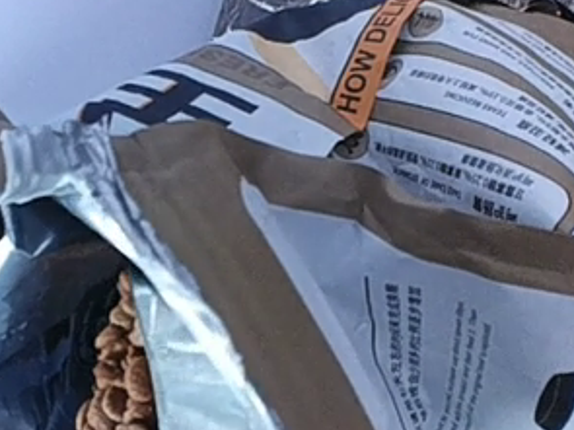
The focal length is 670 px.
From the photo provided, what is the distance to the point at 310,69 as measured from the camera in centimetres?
20.5

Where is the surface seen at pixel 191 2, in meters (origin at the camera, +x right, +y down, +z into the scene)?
(-0.103, -0.242, 0.730)

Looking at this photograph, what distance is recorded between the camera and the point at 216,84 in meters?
0.190

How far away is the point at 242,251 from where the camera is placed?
0.309 feet

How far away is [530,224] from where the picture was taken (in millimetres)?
144

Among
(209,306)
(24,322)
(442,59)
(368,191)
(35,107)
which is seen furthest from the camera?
(35,107)

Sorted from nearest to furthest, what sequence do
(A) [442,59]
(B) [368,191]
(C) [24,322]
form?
(B) [368,191] → (C) [24,322] → (A) [442,59]

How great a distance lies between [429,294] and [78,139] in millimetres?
72

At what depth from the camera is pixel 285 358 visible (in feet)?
0.293

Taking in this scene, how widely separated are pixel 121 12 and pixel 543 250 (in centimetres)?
64.8

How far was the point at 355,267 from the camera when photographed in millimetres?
123

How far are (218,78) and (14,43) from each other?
542 mm

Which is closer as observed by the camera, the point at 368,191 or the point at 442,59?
the point at 368,191

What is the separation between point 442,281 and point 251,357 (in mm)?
54

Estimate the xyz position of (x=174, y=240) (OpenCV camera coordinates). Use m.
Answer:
(-0.015, 0.003, 0.088)

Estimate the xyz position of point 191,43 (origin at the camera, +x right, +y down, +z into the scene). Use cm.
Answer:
(-10.5, -19.6, 74.2)

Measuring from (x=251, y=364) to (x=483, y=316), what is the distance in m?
0.062

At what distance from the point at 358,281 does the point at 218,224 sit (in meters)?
0.039

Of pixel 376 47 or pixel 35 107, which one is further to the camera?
pixel 35 107

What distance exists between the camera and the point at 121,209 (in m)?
0.089

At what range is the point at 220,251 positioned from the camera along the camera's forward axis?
92 mm

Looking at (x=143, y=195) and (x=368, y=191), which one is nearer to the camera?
(x=143, y=195)

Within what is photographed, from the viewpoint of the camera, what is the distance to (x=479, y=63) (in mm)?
182
